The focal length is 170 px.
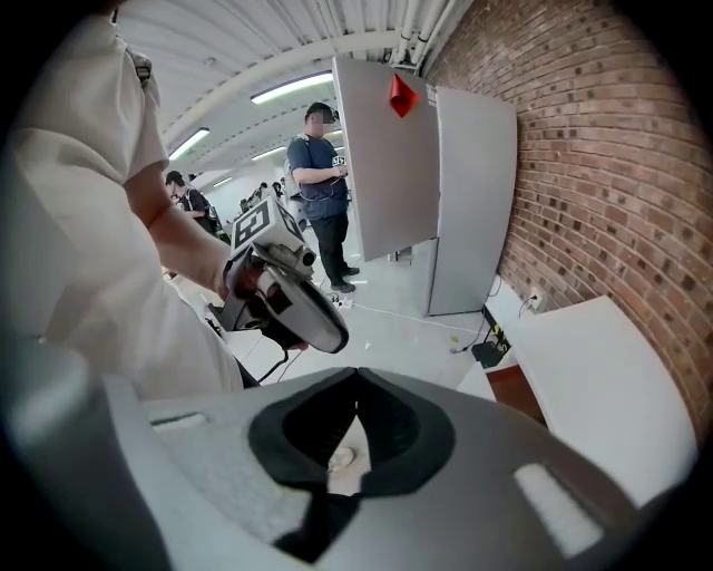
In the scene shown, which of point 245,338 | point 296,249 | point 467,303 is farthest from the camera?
point 245,338

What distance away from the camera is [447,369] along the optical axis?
3.117ft

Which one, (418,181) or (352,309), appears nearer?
(418,181)

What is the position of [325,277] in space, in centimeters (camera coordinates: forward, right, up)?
(207.6, -37.6, 8.7)

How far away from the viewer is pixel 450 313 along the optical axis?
1.316m

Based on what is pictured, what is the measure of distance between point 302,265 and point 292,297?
0.071 meters

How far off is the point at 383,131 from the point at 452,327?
4.439 feet

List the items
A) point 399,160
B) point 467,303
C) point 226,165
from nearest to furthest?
point 399,160 → point 467,303 → point 226,165

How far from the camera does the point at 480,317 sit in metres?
1.233

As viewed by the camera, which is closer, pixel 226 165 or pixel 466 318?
pixel 466 318

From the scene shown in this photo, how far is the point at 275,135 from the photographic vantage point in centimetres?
379.3

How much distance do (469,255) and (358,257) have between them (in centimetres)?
160.8

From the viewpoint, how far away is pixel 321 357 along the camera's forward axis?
1193 millimetres

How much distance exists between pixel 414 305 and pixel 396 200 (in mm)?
1038

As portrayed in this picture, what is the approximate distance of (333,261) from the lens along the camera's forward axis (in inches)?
67.54

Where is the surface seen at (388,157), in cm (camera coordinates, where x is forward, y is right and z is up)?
(59.2, 13.3, 52.1)

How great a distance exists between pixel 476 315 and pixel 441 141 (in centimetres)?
132.1

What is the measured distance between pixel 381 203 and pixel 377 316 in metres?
0.998

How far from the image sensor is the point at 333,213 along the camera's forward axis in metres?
1.295

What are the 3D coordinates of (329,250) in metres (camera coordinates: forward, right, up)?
(1.621, -0.263, 0.332)

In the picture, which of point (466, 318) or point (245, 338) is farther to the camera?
point (245, 338)

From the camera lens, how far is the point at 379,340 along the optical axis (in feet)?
4.072

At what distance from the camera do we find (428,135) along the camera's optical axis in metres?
0.618
